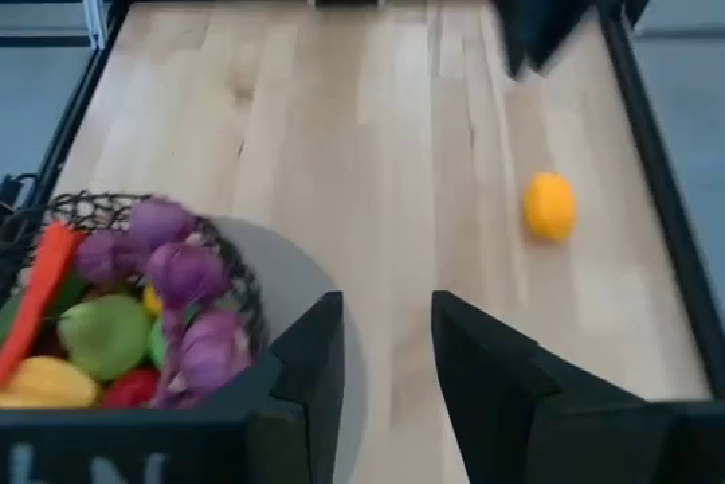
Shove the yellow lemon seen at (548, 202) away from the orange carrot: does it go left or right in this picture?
Right.
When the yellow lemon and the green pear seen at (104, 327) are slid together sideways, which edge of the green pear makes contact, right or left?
Right.
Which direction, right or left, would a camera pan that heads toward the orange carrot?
Left.
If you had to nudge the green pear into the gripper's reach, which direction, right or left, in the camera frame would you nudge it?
Right.
